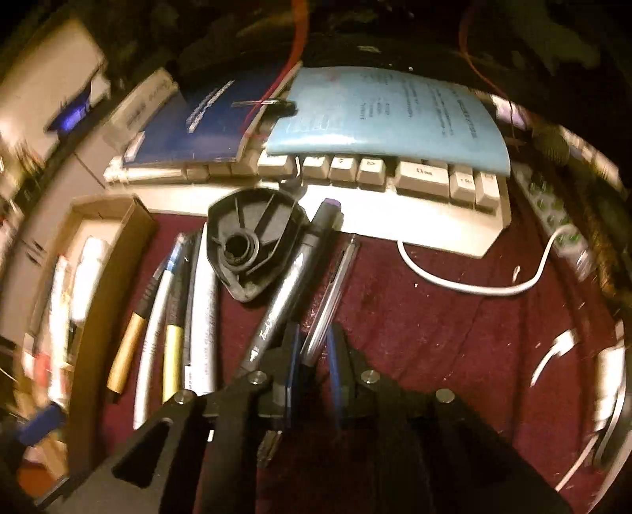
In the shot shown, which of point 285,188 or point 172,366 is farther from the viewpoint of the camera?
point 285,188

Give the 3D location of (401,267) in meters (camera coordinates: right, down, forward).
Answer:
(0.050, 0.000, 0.136)

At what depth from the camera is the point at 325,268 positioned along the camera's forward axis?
14.2cm

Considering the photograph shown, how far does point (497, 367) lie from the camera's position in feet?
0.331

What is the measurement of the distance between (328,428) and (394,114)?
7.81 inches

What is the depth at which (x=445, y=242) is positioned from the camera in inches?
5.34

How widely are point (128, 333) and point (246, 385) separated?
0.128 meters

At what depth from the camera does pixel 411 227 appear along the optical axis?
5.59 inches

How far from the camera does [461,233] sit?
0.135 m

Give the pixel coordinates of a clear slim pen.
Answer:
(333,288)

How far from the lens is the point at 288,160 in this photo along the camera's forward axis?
15.4 centimetres

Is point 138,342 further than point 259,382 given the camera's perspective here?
Yes

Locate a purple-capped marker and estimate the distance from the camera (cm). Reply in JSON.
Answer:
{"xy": [292, 284], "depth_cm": 12.9}

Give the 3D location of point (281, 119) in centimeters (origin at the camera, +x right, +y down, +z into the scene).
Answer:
(-2.5, -10.9, 15.8)

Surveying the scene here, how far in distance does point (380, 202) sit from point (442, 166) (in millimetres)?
49

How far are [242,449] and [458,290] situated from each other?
131mm

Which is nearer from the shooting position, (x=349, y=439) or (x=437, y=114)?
(x=349, y=439)

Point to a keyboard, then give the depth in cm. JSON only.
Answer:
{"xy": [414, 206], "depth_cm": 14.5}

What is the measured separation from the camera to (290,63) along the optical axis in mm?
174

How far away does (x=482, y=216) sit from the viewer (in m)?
0.134
